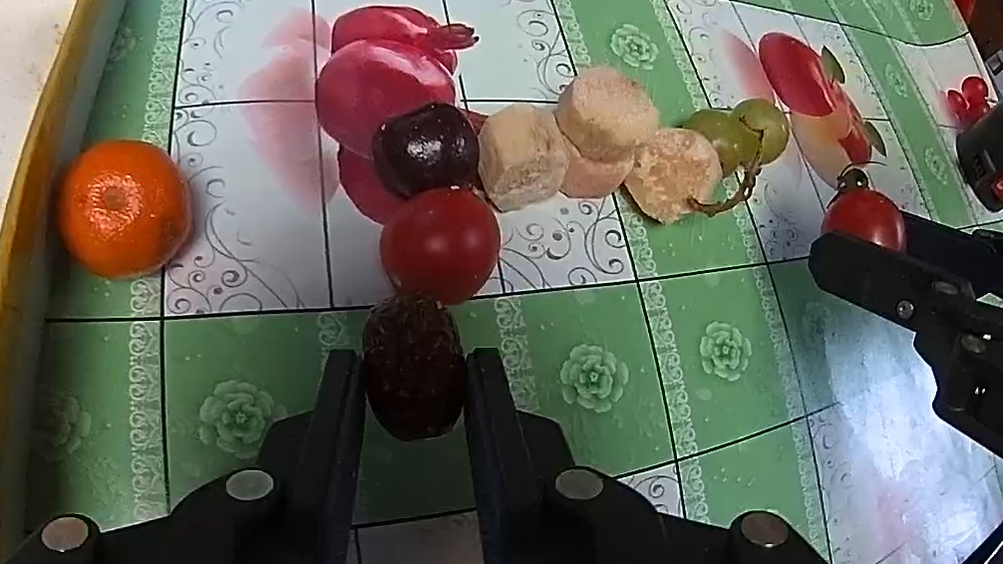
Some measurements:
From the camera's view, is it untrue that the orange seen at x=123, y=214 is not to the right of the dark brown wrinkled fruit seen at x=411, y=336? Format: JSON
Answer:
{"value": "no"}
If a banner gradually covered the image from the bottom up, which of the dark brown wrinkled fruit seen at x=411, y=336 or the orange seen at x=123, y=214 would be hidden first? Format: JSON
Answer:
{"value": "the dark brown wrinkled fruit"}
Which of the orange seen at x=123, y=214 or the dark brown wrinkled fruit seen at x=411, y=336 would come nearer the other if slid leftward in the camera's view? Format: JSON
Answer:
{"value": "the dark brown wrinkled fruit"}
